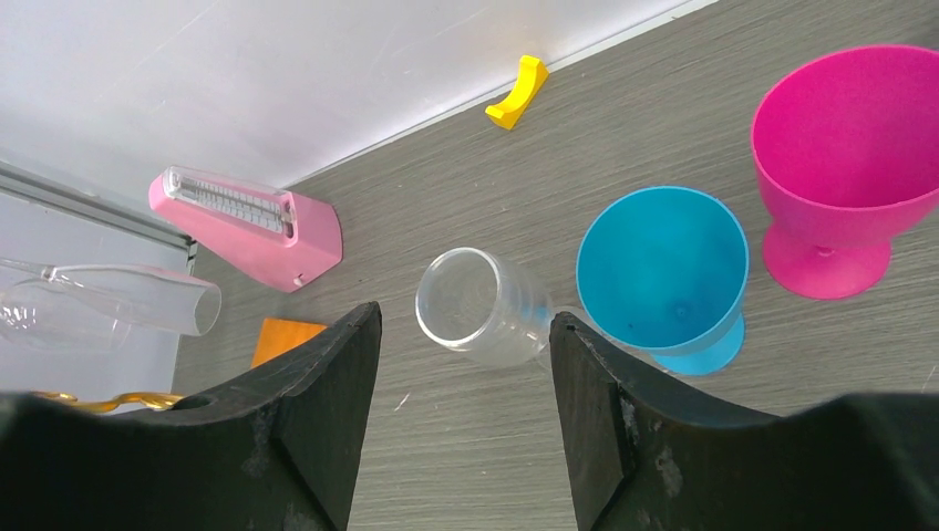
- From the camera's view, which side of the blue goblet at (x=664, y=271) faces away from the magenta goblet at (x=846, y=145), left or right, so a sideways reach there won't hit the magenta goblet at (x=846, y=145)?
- left
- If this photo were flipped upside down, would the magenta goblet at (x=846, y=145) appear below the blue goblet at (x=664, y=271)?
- yes
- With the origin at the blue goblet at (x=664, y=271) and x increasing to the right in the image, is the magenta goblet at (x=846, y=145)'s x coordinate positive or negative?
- positive
